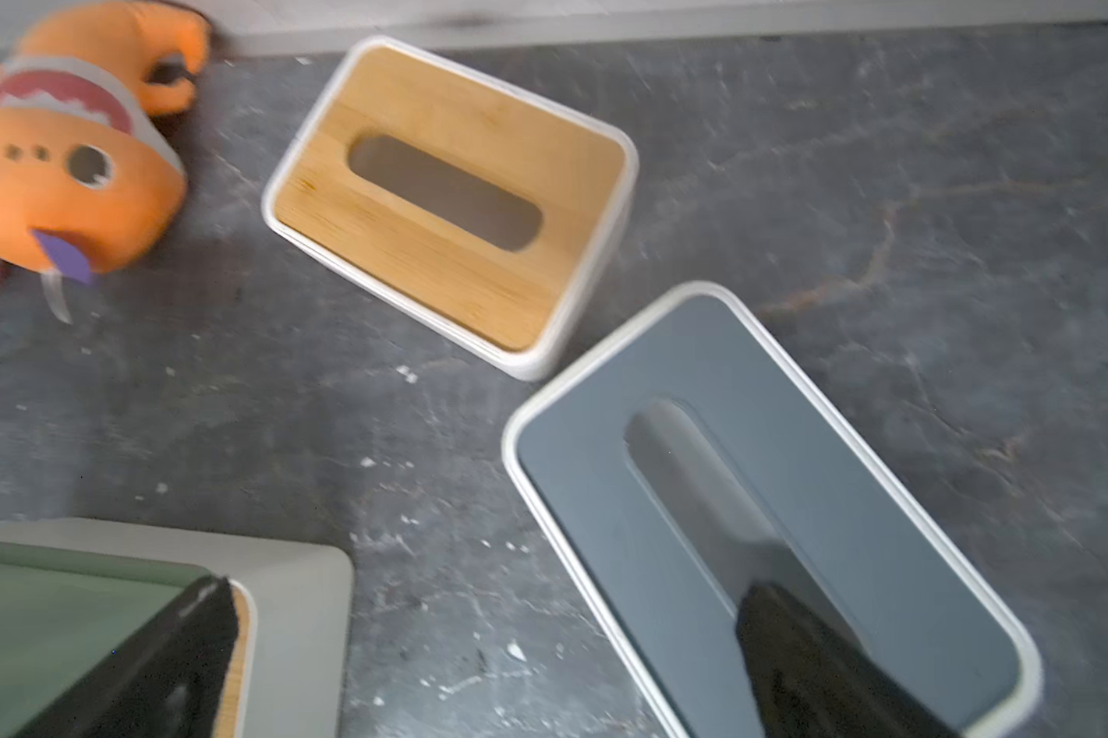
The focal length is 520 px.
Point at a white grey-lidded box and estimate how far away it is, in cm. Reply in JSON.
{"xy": [696, 478], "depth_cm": 21.9}
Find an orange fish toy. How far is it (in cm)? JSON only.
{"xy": [47, 166], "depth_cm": 29.2}
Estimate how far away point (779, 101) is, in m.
0.314
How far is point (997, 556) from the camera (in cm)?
24.1
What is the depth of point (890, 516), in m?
0.203
